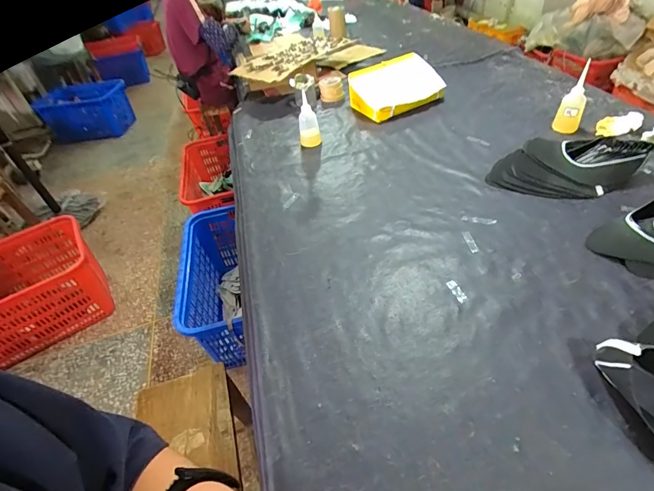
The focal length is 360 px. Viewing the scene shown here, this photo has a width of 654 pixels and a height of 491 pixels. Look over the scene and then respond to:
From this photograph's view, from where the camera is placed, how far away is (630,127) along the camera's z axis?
0.96 metres

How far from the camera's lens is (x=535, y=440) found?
18.59 inches

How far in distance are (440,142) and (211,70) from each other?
1707 mm

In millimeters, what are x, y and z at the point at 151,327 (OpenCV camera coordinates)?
(-789, 368, 1644)

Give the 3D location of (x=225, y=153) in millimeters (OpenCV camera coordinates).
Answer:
(-668, -608, 2398)

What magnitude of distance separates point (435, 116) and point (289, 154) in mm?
503

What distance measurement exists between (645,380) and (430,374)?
304mm

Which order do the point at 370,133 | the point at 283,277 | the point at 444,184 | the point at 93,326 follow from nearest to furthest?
the point at 283,277
the point at 444,184
the point at 370,133
the point at 93,326

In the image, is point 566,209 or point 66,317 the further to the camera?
point 66,317

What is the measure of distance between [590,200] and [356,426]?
71.9 centimetres

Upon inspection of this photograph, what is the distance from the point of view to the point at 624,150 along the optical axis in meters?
0.81

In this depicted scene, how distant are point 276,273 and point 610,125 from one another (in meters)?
1.00

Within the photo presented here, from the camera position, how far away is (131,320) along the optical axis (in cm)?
168.8

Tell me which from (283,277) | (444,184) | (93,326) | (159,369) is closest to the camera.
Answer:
(283,277)

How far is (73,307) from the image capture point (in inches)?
63.88

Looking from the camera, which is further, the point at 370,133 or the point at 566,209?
the point at 370,133

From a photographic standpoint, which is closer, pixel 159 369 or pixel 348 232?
pixel 348 232

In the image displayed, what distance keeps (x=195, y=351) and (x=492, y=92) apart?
1524 mm

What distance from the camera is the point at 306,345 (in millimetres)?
618

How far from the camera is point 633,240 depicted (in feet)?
2.19

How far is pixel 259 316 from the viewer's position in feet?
2.28

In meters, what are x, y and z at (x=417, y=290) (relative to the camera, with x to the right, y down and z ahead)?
(0.174, 0.086, 0.684)

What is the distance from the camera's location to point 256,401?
55.8cm
